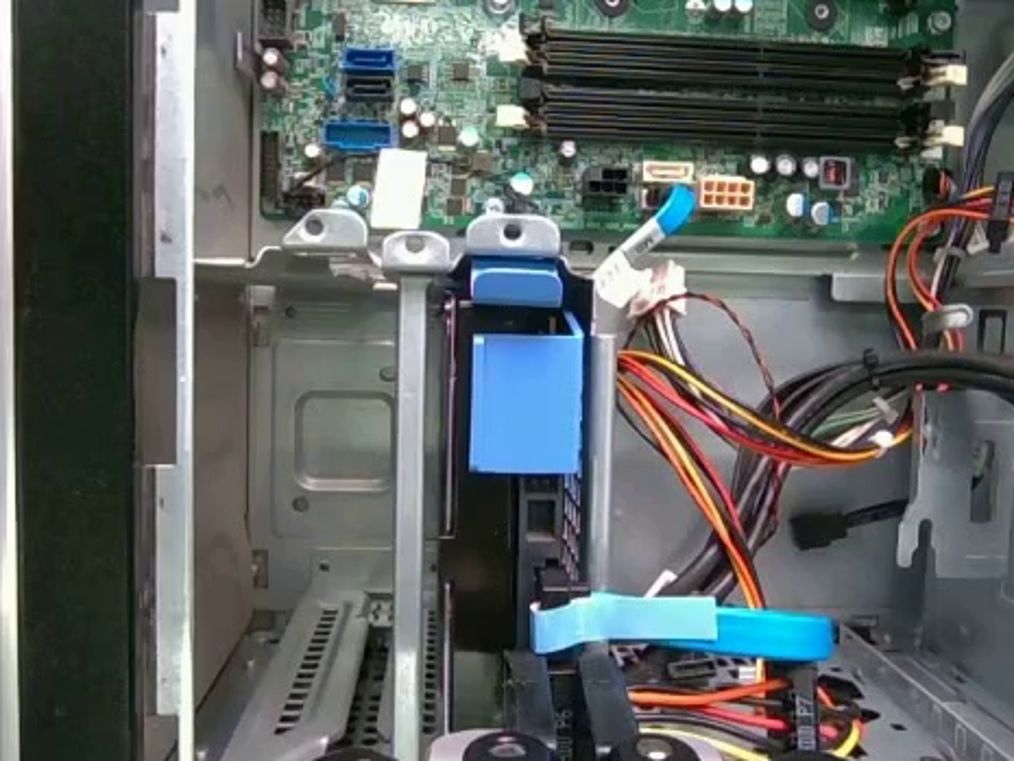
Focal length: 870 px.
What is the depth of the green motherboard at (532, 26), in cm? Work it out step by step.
Physical size: about 24.0 cm
Edge pixels: (260, 21), (949, 35)
Apparent size = sqrt((949 - 260)^2 + (35 - 21)^2) = 689 px
Distance from the camera = focal length * physical size / apparent size = 870 * 24.0 / 689 = 30.3 cm
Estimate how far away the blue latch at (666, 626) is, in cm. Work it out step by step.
Physical size: about 5.6 cm
Edge pixels: (532, 622), (833, 632)
Apparent size = sqrt((833 - 532)^2 + (632 - 622)^2) = 301 px
Distance from the camera = focal length * physical size / apparent size = 870 * 5.6 / 301 = 16.2 cm
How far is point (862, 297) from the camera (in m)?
0.32
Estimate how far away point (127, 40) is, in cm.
13.7
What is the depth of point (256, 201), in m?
0.29
